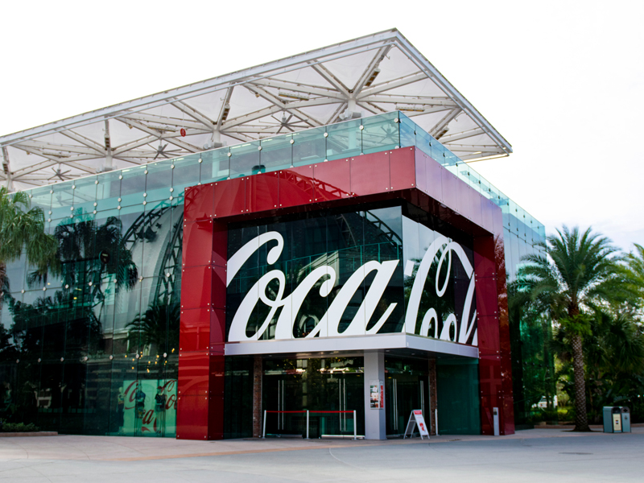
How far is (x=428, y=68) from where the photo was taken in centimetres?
2568

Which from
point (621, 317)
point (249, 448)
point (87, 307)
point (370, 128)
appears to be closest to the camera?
point (249, 448)

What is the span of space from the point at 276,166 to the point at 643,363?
20486 millimetres

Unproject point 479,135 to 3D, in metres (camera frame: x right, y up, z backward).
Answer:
(8.12, 5.46, -34.02)

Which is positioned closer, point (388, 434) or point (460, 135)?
point (388, 434)

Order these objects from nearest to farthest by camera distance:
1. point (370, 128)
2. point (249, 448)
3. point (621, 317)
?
point (249, 448) → point (370, 128) → point (621, 317)

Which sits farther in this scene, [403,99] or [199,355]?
[403,99]

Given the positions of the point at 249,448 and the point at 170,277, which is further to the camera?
the point at 170,277

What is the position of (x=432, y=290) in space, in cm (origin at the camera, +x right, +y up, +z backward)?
(392, -172, -2332)

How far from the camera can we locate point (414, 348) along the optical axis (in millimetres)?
20952

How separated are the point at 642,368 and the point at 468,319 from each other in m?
11.2

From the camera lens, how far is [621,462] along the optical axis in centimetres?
1320

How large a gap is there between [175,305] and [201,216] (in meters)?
3.38

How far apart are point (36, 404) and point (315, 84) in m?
17.3

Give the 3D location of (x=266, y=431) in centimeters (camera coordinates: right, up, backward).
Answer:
(-202, -687, -2372)

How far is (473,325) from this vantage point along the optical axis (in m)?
26.6

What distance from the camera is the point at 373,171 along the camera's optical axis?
2133 cm

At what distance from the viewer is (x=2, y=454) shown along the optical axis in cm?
1589

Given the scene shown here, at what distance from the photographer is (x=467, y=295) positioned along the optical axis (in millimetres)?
26496

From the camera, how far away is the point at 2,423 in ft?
78.7

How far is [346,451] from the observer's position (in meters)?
16.9

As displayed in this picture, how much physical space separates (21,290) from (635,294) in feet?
88.5

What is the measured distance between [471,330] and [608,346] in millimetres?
10102
